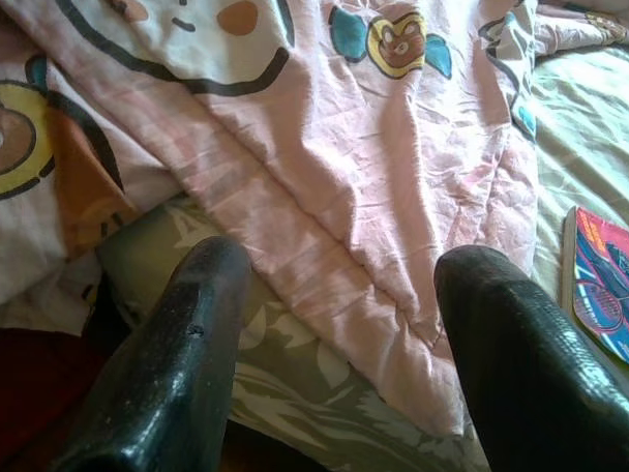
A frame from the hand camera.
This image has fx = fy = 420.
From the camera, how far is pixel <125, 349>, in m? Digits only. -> 0.06
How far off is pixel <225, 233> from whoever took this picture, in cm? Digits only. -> 30
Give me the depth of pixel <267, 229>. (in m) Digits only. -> 0.30
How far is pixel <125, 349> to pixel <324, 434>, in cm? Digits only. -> 34
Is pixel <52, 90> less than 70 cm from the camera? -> yes
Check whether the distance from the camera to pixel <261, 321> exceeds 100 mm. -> yes
